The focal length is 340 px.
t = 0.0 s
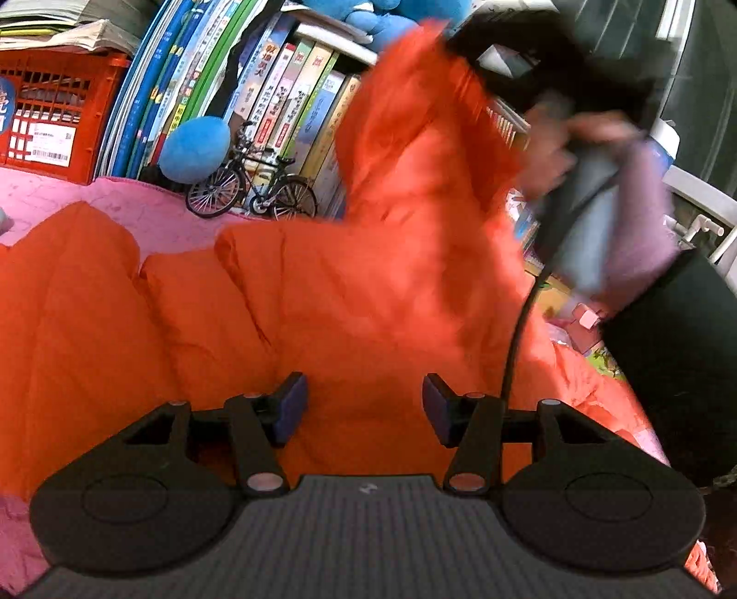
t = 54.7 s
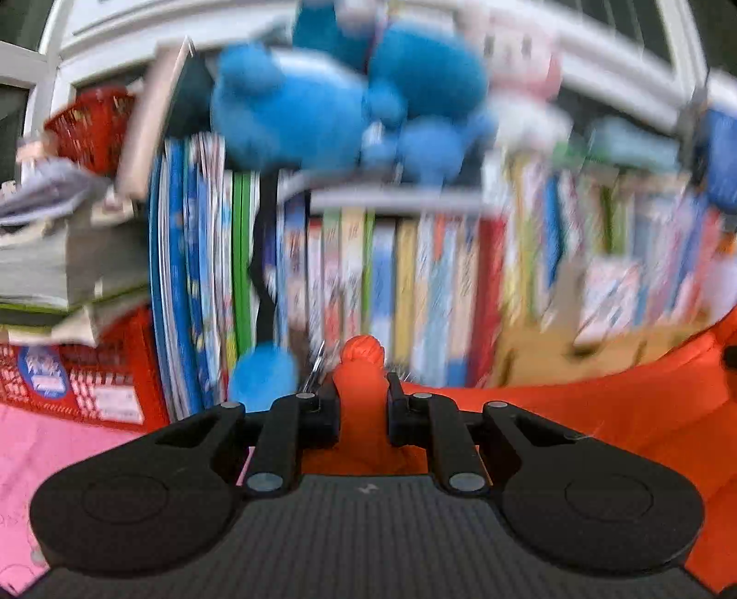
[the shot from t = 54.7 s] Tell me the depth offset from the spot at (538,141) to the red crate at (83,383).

-8.9 centimeters

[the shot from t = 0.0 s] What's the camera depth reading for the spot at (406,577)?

3.7 centimeters

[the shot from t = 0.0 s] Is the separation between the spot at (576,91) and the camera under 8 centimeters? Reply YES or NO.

NO

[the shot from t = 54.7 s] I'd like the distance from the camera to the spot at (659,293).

37.7 centimeters

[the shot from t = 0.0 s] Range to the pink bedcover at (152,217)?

27.1 centimeters

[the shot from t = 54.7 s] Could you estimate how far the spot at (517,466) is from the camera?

6.7 centimeters

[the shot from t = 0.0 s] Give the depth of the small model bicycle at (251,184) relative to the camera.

36.4 centimeters

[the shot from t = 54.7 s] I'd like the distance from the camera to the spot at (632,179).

38.1 centimeters

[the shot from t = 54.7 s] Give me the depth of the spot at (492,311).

33.3 centimeters

